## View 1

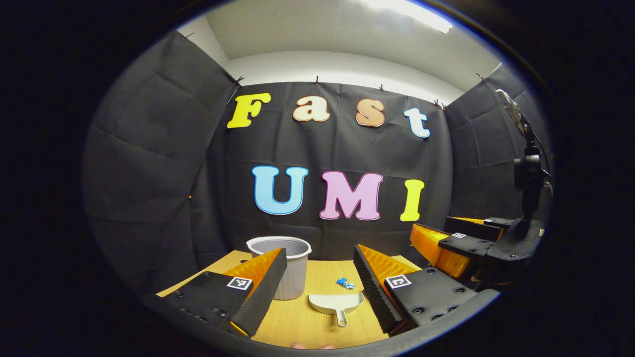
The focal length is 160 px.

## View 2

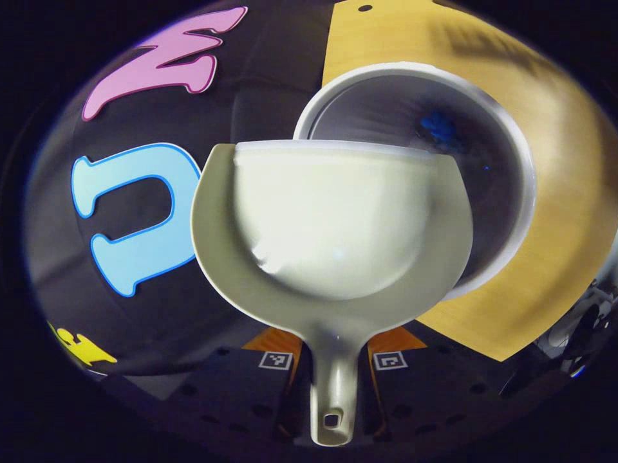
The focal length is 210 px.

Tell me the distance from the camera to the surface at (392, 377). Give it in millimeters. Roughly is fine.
54 mm
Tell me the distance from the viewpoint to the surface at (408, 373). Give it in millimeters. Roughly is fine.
54 mm
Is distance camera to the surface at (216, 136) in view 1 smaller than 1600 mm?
Yes
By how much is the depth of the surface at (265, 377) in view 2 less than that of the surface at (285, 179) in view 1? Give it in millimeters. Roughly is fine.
820 mm
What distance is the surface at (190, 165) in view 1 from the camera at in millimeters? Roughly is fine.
688 mm
